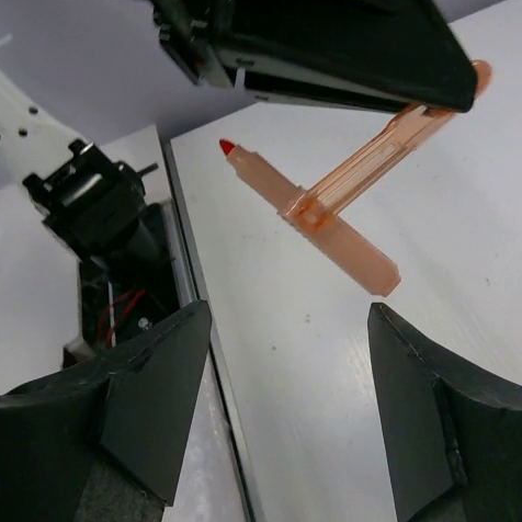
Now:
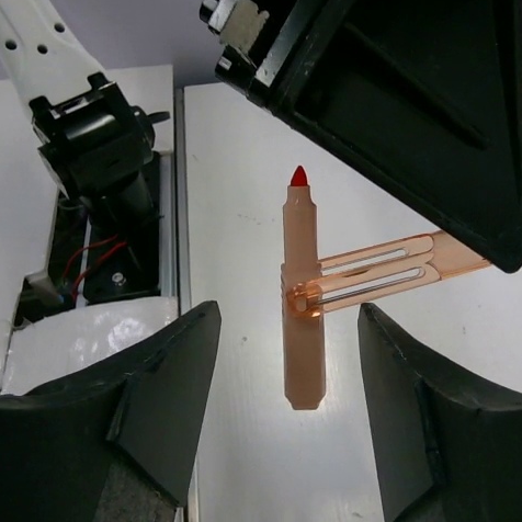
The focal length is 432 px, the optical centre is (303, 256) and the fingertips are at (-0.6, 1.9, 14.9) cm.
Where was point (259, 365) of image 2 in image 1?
[293, 369]
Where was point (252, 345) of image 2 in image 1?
[282, 353]
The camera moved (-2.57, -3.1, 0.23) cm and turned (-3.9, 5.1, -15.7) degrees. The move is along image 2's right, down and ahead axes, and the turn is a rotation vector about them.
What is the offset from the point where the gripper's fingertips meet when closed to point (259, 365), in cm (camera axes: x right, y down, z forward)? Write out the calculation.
In image 1: (293, 369)
Lens distortion: small
Corrected for the turn = (293, 369) rotated by (3.9, -5.1, 15.7) degrees = (229, 327)
Shift in y = 327 - 365 = -38 px
Pixels from centre = 327 - 256 = 71 px
Depth = (focal length * move down - pixels from centre * move ahead) / shift = (432 * (-3.1) - 71 * 0.23) / (-38) = (-1339.2 - 16.33) / (-38) = -1355.53 / (-38) = 35.7 cm
Right of the camera = (x - centre x) * depth / focal length = (259 - 303) * 35.7 / 432 = -3.6 cm
Down from the camera = (y - centre y) * depth / focal length = (365 - 256) * 35.7 / 432 = 9.0 cm
From the fingertips = (right, down, depth) - fingertips = (-3.6, 9.0, 35.7) - (-0.6, 1.9, 14.9) = (-3.0, 7.1, 20.8) cm
Would the fingertips close on that exact spot? no
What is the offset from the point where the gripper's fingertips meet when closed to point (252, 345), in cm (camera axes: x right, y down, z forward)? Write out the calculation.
In image 1: (282, 353)
Lens distortion: small
Corrected for the turn = (282, 353) rotated by (3.9, -5.1, 15.7) degrees = (223, 309)
Shift in y = 309 - 345 = -36 px
Pixels from centre = 309 - 256 = 53 px
Depth = (focal length * move down - pixels from centre * move ahead) / shift = (432 * (-3.1) - 53 * 0.23) / (-36) = (-1339.2 - 12.19) / (-36) = -1351.39 / (-36) = 37.5 cm
Right of the camera = (x - centre x) * depth / focal length = (252 - 303) * 37.5 / 432 = -4.4 cm
Down from the camera = (y - centre y) * depth / focal length = (345 - 256) * 37.5 / 432 = 7.7 cm
From the fingertips = (right, down, depth) - fingertips = (-4.4, 7.7, 37.5) - (-0.6, 1.9, 14.9) = (-3.8, 5.8, 22.6) cm
Would the fingertips close on that exact spot? no
